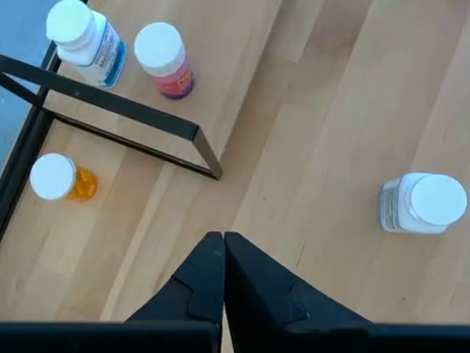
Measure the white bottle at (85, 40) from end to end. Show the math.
True size ≈ 8.5 cm
Endpoints: (50, 10), (120, 70)
Apparent size = √((120 − 50)² + (70 − 10)²) = 92 px
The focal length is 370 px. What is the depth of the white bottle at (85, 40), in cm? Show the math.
Depth = focal length × true size ÷ apparent size = 370 × 8.5 ÷ 92 = 34.2 cm
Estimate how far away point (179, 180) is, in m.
0.402
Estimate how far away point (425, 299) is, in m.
0.346
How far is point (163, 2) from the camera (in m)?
0.387
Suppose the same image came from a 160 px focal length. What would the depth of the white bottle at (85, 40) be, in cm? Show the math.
Depth = focal length × true size ÷ apparent size = 160 × 8.5 ÷ 92 = 14.8 cm
